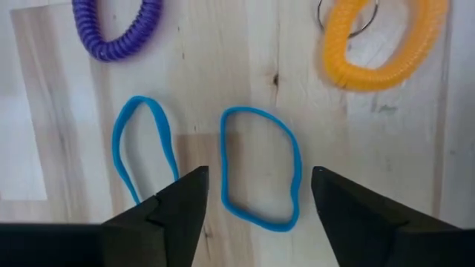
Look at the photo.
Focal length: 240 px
**Question:** Figure out the distance from the fingertips to the purple coil near <114, 50>. (Unit: mm) Roughly is fine.
**Answer:** 96 millimeters

**Question:** Figure out the distance from the fingertips to the orange coil near <355, 78>. (Unit: mm) Roughly is fine.
**Answer:** 61 millimeters

